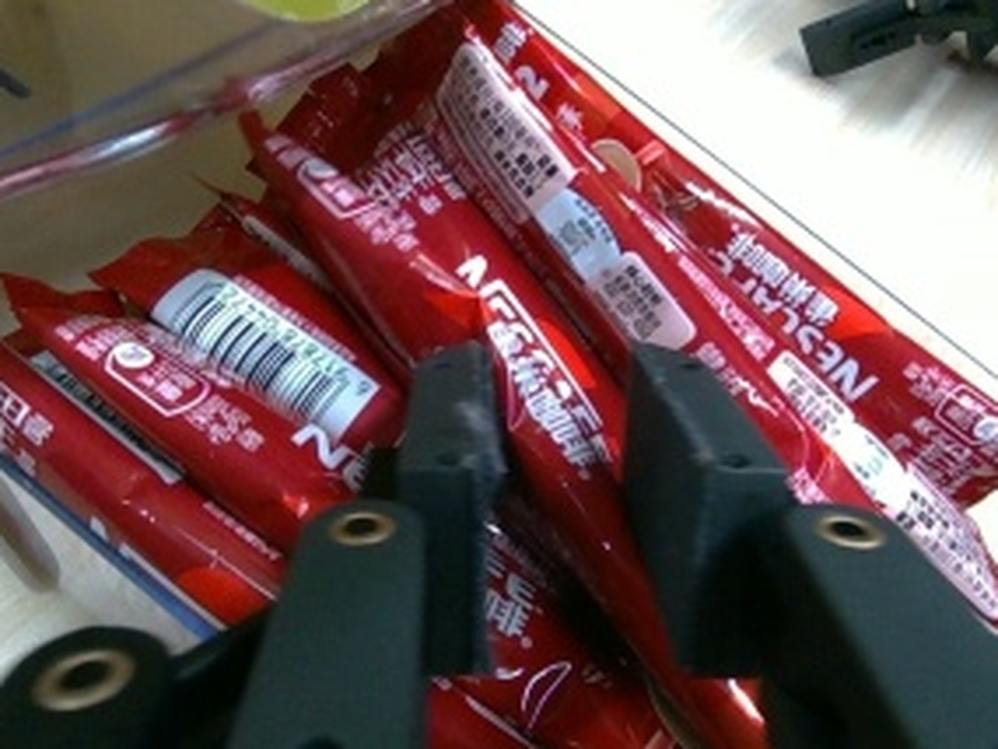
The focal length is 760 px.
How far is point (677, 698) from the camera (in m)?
0.082
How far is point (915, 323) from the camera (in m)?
0.243
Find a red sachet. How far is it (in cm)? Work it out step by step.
Location: (127, 491)
Edges: (60, 499), (122, 428)
Span in the image = sqrt((122 - 60)^2 + (499 - 428)^2) = 94 px
Real span ≈ 1.1 cm
Distance from the camera = focal length * real span / span in the image = 760 * 1.1 / 94 = 8.9 cm
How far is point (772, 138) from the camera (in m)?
0.288
